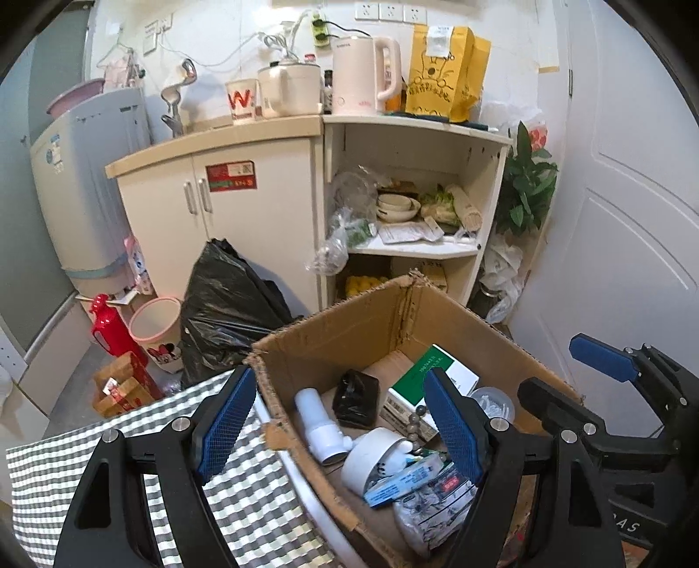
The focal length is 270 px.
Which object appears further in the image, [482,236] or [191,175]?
[482,236]

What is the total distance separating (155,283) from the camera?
885mm

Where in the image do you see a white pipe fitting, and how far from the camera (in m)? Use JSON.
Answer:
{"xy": [319, 424], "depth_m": 0.287}

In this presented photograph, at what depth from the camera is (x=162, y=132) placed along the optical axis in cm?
81.8

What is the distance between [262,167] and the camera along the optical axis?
0.59 m

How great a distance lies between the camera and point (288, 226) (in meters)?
0.69

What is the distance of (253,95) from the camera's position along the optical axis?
517mm

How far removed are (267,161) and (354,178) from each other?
0.878 ft

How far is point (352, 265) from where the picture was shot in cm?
112.4

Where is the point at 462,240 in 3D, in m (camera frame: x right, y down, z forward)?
(0.379, -0.180, 0.752)

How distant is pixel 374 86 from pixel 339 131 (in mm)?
183

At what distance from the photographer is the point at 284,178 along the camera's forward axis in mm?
608

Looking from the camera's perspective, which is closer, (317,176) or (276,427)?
(276,427)

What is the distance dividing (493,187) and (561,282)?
1.431ft

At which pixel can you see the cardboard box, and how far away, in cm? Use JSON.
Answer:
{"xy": [350, 323], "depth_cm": 31.3}

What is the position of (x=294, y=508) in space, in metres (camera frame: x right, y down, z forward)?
(-0.042, 0.200, 0.198)

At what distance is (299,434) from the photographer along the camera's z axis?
0.31 meters

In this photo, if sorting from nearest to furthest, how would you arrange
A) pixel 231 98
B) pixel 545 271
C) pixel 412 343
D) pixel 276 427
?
pixel 276 427 < pixel 412 343 < pixel 231 98 < pixel 545 271

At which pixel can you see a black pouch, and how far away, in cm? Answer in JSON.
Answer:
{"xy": [356, 398], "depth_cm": 32.2}

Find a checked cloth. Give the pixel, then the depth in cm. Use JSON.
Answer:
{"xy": [245, 503], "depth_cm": 20.6}

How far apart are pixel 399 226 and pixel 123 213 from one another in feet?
3.31
